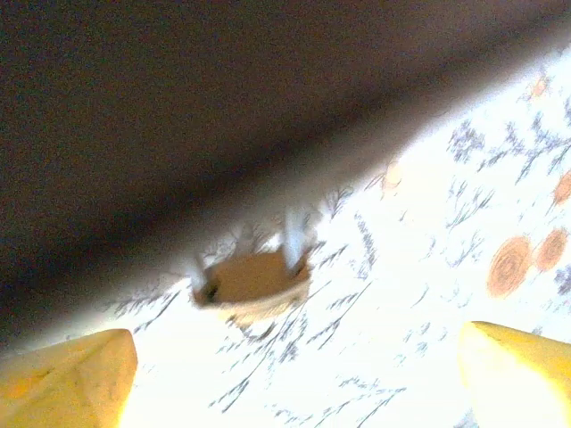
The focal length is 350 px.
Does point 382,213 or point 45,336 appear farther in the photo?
point 382,213

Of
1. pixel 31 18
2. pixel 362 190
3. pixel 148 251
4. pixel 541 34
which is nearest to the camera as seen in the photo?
pixel 31 18

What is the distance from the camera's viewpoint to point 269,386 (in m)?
0.132

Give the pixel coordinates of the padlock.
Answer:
(254, 283)

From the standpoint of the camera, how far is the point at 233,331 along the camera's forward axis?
0.384ft

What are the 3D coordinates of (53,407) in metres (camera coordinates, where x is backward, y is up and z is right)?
(-0.063, -0.035, -0.043)

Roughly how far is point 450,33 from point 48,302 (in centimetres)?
15.2

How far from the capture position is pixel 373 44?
0.363 feet

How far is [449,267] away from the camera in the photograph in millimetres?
162

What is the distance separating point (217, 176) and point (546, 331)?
0.253m

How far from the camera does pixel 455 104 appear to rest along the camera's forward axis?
0.134 metres

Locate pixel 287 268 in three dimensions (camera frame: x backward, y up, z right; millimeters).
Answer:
(-110, -17, 0)

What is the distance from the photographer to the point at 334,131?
0.113 meters

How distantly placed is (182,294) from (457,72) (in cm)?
12.6

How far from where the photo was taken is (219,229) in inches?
4.11

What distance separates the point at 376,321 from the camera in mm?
150

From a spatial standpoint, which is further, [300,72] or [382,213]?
[382,213]

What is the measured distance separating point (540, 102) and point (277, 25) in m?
0.135
